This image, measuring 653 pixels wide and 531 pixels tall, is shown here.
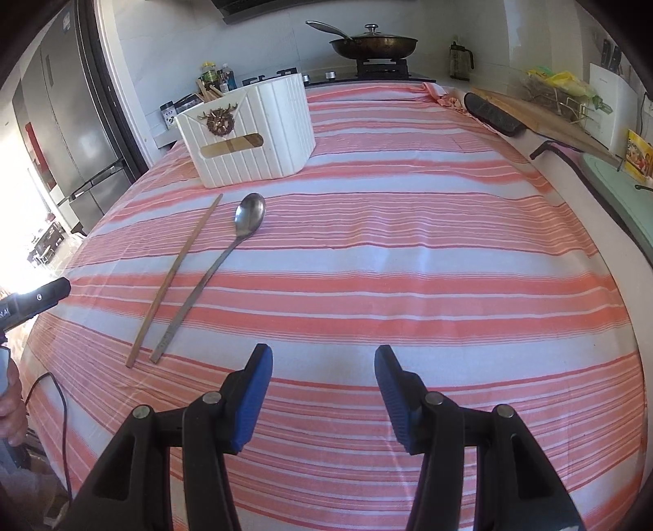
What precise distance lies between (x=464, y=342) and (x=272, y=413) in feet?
0.383

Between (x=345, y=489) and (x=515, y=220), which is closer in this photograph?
(x=345, y=489)

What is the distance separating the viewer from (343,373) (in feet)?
0.432

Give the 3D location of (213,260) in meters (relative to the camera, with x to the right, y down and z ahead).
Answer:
(-0.098, -0.020, 0.210)

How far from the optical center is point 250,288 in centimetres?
18.2

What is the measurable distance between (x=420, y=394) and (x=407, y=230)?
0.485 feet

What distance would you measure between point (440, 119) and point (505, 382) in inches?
19.07

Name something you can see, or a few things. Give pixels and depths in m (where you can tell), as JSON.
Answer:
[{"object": "cable", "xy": [65, 414]}, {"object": "long metal spoon", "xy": [220, 260], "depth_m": 0.207}, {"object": "cutting board", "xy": [543, 117]}, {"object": "wooden chopstick", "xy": [169, 277], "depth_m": 0.205}, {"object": "wok", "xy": [374, 41]}, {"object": "pink-striped tablecloth", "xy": [408, 254], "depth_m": 0.179}]

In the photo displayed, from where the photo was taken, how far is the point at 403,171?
10.08 inches

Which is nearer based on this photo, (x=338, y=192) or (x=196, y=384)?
(x=196, y=384)

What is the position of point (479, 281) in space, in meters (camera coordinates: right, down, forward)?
(0.111, -0.001, 0.152)

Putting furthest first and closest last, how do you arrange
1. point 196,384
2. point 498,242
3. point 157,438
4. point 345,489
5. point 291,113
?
point 291,113 → point 498,242 → point 196,384 → point 345,489 → point 157,438

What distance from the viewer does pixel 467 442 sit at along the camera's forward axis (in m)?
0.060

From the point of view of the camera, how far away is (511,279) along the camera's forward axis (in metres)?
0.147

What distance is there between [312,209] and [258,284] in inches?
3.73

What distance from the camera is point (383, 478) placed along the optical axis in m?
0.091

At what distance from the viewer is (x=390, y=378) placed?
91 millimetres

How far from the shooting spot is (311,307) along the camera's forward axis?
0.537 ft
